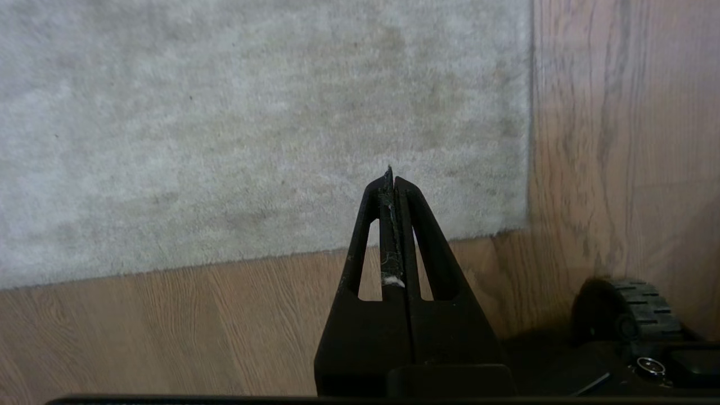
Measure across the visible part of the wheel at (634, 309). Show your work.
Actual size ≈ 12.5 cm
Endpoints: (572, 312), (669, 308)
Size in the image = √((669 − 572)² + (312 − 308)²) = 97 px
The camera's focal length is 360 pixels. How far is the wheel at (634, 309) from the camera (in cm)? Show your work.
Distance = focal length × actual size / size in the image = 360 × 12.5 / 97 = 46.4 cm
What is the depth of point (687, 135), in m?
0.48
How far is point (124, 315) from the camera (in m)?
0.62
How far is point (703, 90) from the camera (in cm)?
46.1
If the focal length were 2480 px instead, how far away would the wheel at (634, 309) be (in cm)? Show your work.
Distance = focal length × actual size / size in the image = 2480 × 12.5 / 97 = 319.6 cm
